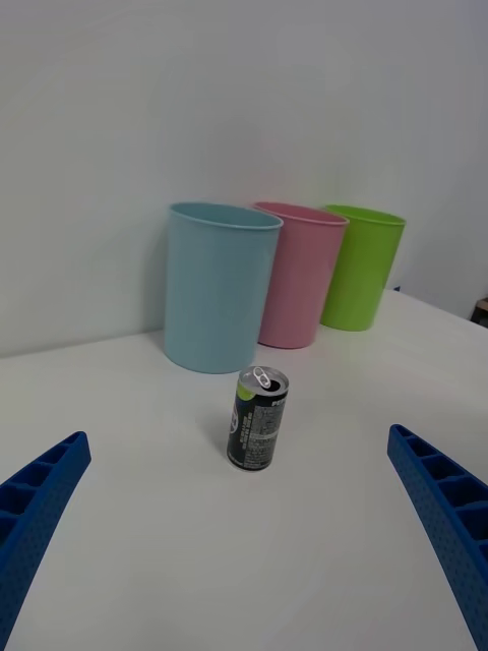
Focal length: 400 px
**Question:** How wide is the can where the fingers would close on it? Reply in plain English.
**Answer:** A grasp on the can requires a jaw opening of about 5.2 centimetres.

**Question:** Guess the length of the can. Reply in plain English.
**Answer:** The actual length of the can is close to 11.3 centimetres.

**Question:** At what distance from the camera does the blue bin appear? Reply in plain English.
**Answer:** In this image, the depth of the blue bin is roughly 54.0 centimetres.

